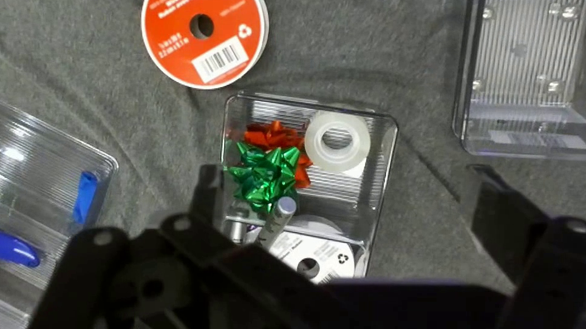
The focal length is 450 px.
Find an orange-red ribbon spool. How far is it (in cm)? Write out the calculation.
Pixel: (213, 13)
Opposite edges: (140, 23), (268, 23)
Size in pixels = 268 - 140 = 128 px
Physical size: about 10.4 cm
Distance = focal length * physical size / size in pixels = 450 * 10.4 / 128 = 36.6 cm
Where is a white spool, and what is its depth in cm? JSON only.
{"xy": [331, 259], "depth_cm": 38.0}
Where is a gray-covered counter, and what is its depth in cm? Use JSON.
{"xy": [56, 4], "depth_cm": 39.4}
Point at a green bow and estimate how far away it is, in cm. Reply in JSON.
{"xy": [265, 175], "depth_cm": 35.8}
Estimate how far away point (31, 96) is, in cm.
43.2
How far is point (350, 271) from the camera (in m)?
0.39
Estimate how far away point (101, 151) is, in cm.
43.7
